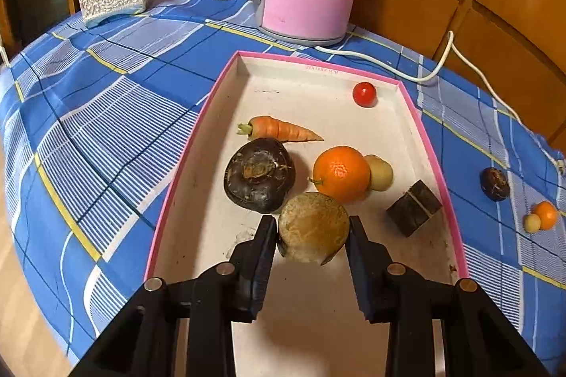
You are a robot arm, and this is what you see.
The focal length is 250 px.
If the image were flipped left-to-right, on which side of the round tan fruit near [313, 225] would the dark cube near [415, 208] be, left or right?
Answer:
left
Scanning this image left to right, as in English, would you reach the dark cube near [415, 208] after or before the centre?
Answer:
after
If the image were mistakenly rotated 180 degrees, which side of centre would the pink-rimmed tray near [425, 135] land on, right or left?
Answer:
left
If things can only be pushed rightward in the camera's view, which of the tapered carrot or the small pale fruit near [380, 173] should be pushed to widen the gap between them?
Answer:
the small pale fruit
